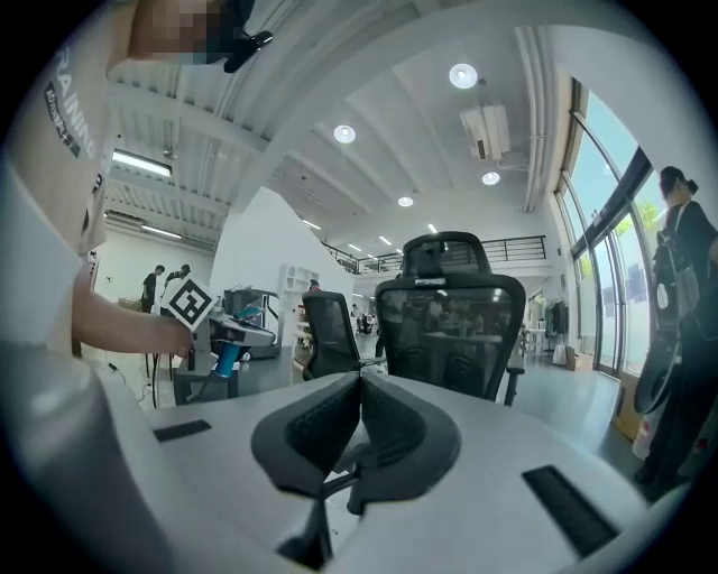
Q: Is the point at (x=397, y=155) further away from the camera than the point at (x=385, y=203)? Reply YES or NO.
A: NO
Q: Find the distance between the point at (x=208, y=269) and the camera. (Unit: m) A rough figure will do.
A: 3.9 meters
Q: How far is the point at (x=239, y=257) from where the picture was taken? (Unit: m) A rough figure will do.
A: 2.7 meters
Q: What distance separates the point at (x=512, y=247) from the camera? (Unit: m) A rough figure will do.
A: 4.1 meters
